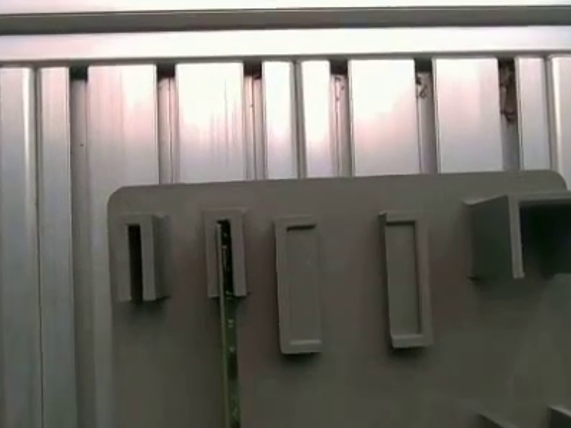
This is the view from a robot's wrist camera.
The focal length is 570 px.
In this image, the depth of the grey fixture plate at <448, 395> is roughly 24.9 centimeters.
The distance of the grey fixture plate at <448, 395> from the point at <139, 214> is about 15.9 centimeters.
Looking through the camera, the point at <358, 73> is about 26.8 centimeters away.
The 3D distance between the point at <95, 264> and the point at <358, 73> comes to 14.9 centimeters.
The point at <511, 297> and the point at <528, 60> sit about 11.2 centimeters from each other.
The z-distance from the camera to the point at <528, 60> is 27.3 centimeters.
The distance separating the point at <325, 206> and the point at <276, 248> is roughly 3.1 centimeters.
